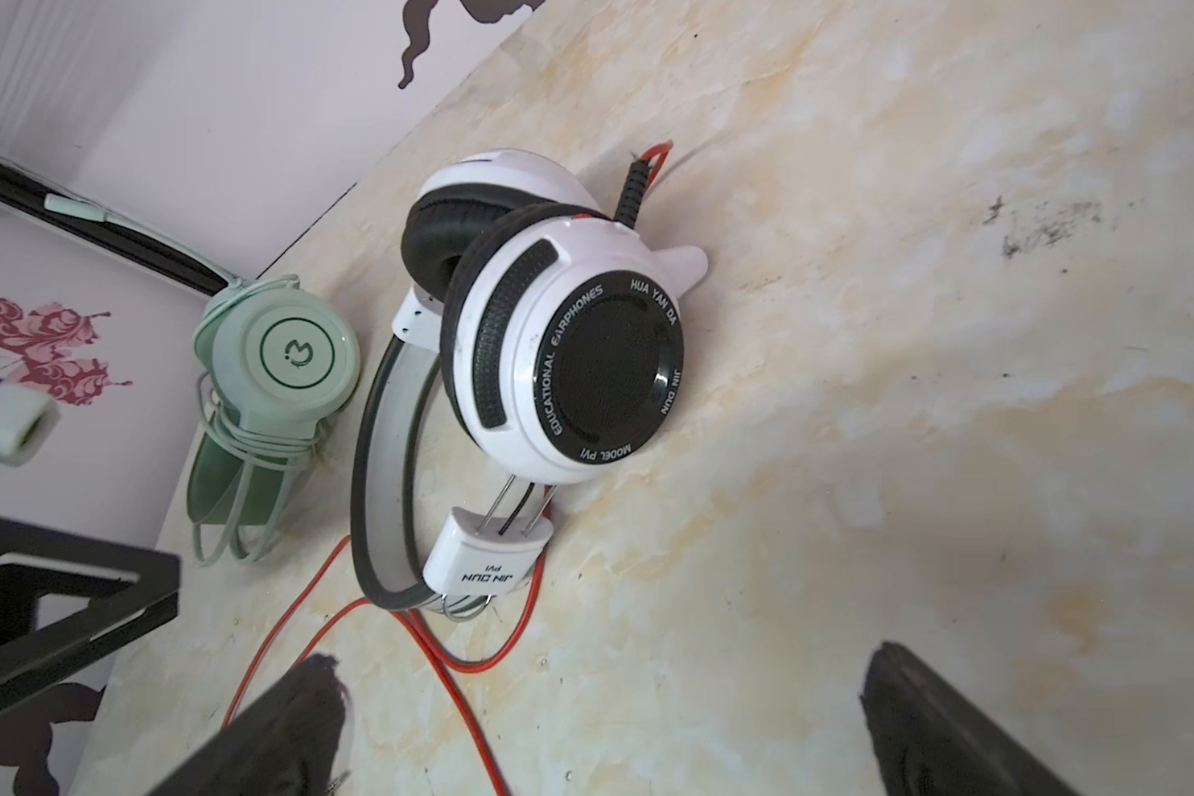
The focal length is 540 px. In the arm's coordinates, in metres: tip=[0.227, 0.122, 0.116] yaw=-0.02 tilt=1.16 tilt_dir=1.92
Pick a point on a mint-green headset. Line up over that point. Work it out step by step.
Mint-green headset: at (288, 361)
Going straight down, the gripper lands at: (819, 697)
Error right in the picture ≈ -0.326 m
Error up in the picture ≈ 0.215 m
Picture right, in the arm's axes = (cos(yaw), sin(yaw)) = (cos(-0.02), sin(-0.02)) = (1.000, -0.020)
Picture up, in the arm's axes = (-sin(yaw), cos(yaw)) = (0.020, 1.000)
Move = error right × picture right + error up × picture up = -0.326 × (1.000, -0.020) + 0.215 × (0.020, 1.000) = (-0.322, 0.222) m
Goal = tip + move = (0.227, 0.122) + (-0.322, 0.222) = (-0.095, 0.344) m
Length of the move = √((-0.322)² + 0.222²) = 0.391 m
Lined up to begin with (within 0.02 m)? 0.391 ≥ 0.02, so no
